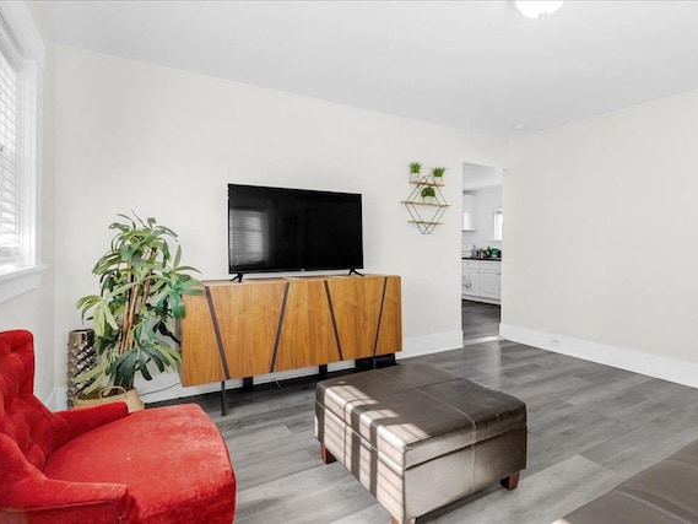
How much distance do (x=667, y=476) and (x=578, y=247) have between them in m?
3.65

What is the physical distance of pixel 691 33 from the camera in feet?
8.39

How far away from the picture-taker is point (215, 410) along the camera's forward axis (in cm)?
282

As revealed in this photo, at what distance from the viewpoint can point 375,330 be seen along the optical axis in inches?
134

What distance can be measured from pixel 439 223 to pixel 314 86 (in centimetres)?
204

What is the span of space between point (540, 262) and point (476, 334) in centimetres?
127

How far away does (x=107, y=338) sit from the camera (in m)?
2.43

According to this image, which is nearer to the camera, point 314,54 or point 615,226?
point 314,54

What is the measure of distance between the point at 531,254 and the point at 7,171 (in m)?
4.88

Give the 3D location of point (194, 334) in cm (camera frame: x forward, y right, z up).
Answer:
(261, -105, -49)

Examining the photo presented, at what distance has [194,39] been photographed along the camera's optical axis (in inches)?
103

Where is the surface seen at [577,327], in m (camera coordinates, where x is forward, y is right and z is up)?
(4.27, 2.52, -0.72)

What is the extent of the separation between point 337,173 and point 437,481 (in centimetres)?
285

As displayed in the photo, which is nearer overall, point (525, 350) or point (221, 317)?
point (221, 317)

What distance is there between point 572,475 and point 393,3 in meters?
2.77

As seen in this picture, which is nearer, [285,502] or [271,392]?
[285,502]

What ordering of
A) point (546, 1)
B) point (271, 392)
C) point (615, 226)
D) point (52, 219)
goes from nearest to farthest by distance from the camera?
point (546, 1) → point (52, 219) → point (271, 392) → point (615, 226)

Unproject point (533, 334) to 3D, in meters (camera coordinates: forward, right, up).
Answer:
(4.70, 2.24, -0.88)

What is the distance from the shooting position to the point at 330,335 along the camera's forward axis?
124 inches

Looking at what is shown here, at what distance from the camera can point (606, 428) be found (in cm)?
252

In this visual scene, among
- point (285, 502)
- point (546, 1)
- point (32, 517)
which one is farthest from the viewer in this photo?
point (546, 1)

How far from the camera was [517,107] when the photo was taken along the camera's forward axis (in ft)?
12.8

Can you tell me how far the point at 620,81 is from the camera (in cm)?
328
